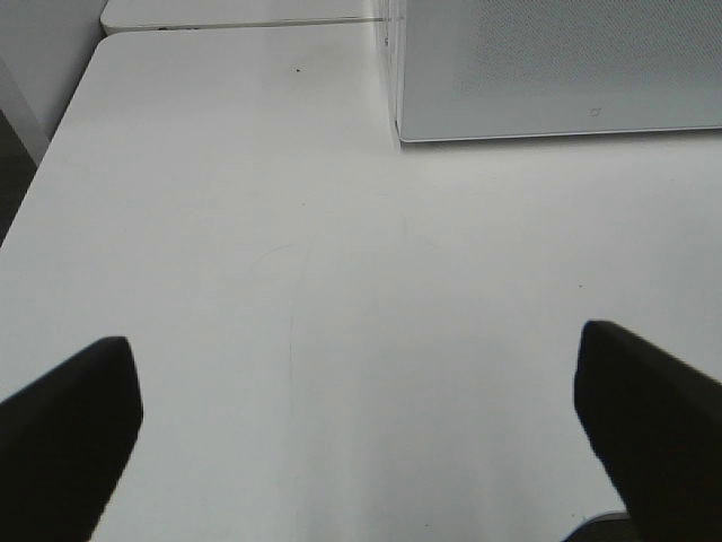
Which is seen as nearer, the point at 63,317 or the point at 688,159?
the point at 63,317

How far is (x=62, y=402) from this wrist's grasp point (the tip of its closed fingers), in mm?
57

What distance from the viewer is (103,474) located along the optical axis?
0.347ft

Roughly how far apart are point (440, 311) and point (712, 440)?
350 mm

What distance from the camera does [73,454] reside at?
9.6 centimetres

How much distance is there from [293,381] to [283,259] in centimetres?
11.1

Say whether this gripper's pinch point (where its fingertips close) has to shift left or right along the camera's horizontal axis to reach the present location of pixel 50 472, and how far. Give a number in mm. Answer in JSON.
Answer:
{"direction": "left", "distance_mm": 49}

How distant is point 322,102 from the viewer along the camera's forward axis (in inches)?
23.51

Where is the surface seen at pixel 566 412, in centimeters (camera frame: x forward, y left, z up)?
(37.7, -14.0, -11.2)

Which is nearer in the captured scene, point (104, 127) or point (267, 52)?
point (104, 127)

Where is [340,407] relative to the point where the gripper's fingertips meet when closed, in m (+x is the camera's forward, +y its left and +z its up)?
(0.262, 0.013, -0.079)

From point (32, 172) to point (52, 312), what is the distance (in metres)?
0.234

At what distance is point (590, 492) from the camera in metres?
0.345

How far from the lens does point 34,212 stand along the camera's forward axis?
505mm

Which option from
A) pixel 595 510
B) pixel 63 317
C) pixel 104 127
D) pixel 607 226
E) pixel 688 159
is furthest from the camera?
pixel 104 127

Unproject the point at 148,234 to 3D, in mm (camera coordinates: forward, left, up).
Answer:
(486, 183, 10)

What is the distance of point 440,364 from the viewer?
1.316 feet

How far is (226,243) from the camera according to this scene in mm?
477

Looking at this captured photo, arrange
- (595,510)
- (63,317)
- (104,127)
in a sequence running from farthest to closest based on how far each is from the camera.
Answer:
(104,127), (63,317), (595,510)

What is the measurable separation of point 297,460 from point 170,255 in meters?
0.207

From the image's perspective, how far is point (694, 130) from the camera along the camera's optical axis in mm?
549

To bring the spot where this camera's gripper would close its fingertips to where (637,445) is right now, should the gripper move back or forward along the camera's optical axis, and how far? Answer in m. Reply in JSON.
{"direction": "back", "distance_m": 0.020}

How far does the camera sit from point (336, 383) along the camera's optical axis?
1.292ft

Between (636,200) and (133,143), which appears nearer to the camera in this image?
(636,200)

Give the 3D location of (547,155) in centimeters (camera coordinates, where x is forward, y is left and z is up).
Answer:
(53.6, -18.1, 8.7)

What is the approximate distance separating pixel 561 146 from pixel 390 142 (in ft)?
0.541

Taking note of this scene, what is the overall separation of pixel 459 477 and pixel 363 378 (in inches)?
3.53
